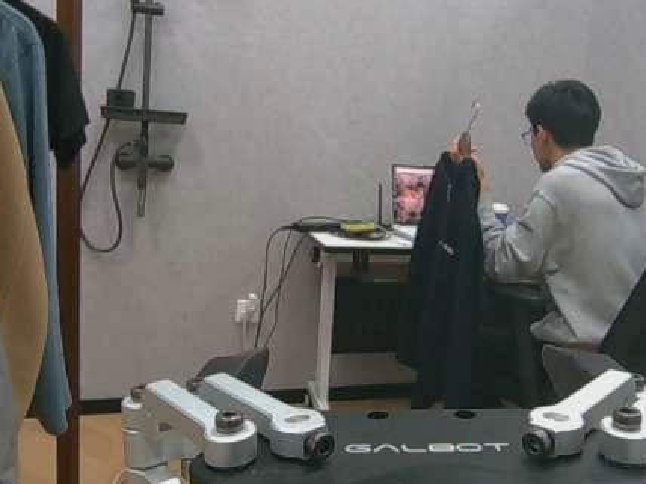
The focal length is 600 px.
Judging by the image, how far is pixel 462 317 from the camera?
1.49 m

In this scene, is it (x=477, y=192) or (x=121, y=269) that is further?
(x=121, y=269)

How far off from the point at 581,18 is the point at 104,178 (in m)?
2.07

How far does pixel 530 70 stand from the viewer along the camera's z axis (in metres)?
2.47

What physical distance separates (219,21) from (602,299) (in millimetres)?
1613

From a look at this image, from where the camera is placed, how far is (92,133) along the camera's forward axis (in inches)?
84.39

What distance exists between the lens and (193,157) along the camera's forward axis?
7.360 ft

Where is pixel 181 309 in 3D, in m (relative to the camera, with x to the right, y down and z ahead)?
(-0.529, 0.256, 2.325)

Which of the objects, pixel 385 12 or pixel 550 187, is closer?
pixel 550 187

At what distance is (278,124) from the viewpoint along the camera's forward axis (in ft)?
7.51

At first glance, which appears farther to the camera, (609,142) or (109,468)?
(609,142)

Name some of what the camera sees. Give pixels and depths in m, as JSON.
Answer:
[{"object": "dark garment", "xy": [442, 282], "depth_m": 1.511}, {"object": "rack post", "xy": [67, 231], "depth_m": 1.388}]

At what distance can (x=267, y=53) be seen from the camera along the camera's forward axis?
7.342 ft

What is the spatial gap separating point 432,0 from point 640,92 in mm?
897

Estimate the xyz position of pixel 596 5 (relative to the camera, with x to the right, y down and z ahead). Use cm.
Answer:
(118.7, -103.0, 245.7)

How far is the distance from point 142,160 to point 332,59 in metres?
0.80

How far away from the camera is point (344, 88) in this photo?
231.9 cm

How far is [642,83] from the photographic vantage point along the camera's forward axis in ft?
7.23
